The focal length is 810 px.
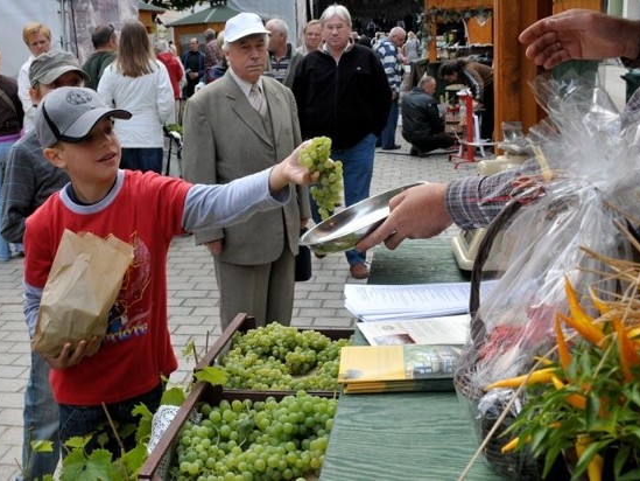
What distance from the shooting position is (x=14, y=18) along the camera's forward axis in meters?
10.0

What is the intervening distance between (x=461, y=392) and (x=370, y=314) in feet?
3.21

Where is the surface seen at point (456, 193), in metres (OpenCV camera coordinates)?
(0.35, -0.12, 2.07)

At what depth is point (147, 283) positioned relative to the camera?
275 cm

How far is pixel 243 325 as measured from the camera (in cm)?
274

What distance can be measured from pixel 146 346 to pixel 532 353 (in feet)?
5.77

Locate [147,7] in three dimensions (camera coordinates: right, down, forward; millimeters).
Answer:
(-4188, -5645, 19656)

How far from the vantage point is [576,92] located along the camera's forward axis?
6.07 feet

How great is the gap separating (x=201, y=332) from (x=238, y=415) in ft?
12.4

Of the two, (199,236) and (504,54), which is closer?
(504,54)

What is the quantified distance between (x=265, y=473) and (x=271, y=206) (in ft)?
3.28

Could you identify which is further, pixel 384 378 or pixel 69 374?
pixel 69 374

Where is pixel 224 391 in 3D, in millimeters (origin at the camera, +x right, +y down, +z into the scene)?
(-258, 408, 2192)

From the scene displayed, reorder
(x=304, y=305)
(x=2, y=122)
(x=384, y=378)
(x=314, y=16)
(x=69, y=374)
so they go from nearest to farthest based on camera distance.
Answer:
(x=384, y=378)
(x=69, y=374)
(x=304, y=305)
(x=2, y=122)
(x=314, y=16)

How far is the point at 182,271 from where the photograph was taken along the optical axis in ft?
25.0

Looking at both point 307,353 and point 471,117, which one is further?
point 471,117

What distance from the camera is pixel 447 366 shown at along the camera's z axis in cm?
189

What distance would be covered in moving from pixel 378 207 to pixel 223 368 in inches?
25.9

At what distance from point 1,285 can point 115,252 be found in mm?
5406

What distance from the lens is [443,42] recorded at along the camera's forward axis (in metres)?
18.9

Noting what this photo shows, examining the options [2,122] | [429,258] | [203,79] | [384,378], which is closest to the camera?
[384,378]

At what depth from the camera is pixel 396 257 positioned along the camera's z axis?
3.32m

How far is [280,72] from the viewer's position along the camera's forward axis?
27.6 feet
